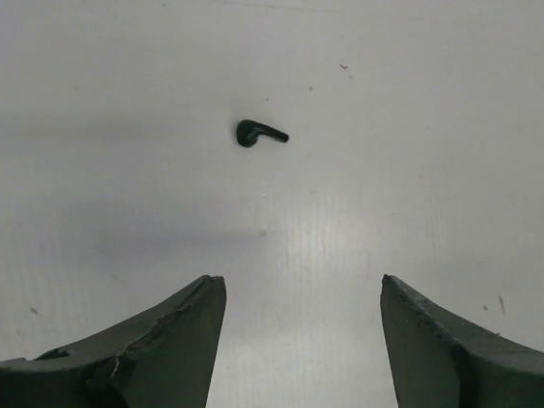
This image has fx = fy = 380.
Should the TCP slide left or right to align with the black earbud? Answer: Left
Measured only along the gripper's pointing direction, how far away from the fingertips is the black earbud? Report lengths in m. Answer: 0.112 m
